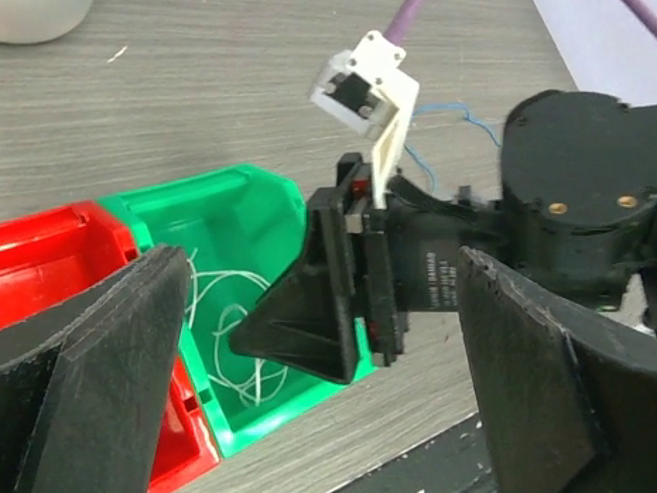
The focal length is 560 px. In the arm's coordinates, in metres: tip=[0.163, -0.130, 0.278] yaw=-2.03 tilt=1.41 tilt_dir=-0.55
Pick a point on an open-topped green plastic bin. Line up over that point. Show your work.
Open-topped green plastic bin: pixel (239, 216)
Going straight down, the gripper lands at: (117, 400)
Gap right in the image ~ 0.067 m
Gap up in the image ~ 0.142 m
Image right, in the arm's axes = (cos(yaw), sin(yaw)) = (cos(-2.03), sin(-2.03)) = (-0.443, -0.896)
Image up, in the arm's axes = (-sin(yaw), cos(yaw)) = (0.896, -0.443)
Move = gap right * image right + gap up * image up = 0.067 * (-0.443, -0.896) + 0.142 * (0.896, -0.443) = (0.098, -0.123) m
New position = tip + move = (0.163, -0.130) + (0.098, -0.123) = (0.261, -0.253) m
Distance to move = sqrt(0.098**2 + (-0.123)**2) = 0.157 m
Lined up to begin with (within 0.02 m)? 0.157 >= 0.02, so no
